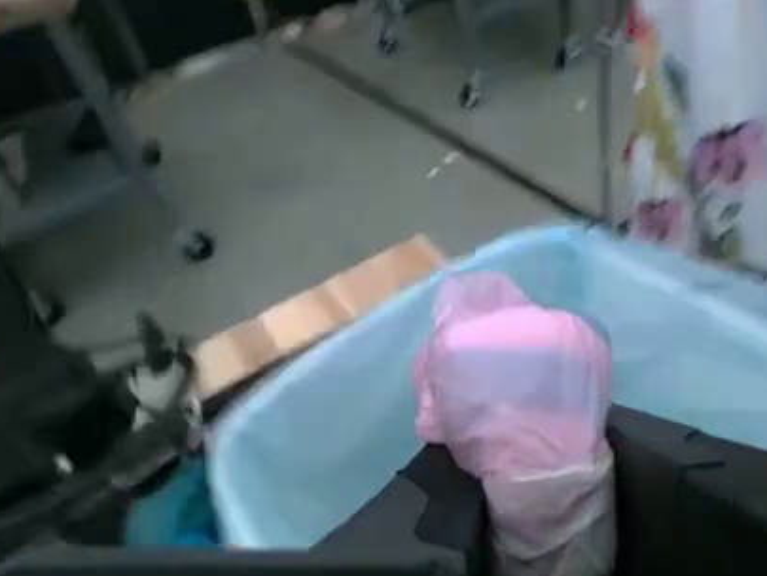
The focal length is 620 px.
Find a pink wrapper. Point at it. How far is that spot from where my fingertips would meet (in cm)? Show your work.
Where the fingertips would meet: pixel (522, 417), depth ≈ 10.9 cm
Pink wrapper: pixel (512, 395), depth ≈ 8.0 cm
Forward = object depth - fingertip depth = 8.0 - 10.9 = -2.9 cm
Right of the fingertips ≈ -0.4 cm
Down from the fingertips ≈ -0.8 cm
Straight-line distance = sqrt(forward^2 + right^2 + down^2) = sqrt((-2.9)^2 + (-0.4)^2 + (-0.8)^2) = 3.0 cm
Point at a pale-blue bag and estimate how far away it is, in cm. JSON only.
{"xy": [745, 378], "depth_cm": 22.0}
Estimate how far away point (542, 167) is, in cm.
252.6
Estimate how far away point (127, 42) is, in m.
3.821
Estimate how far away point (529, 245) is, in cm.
27.6
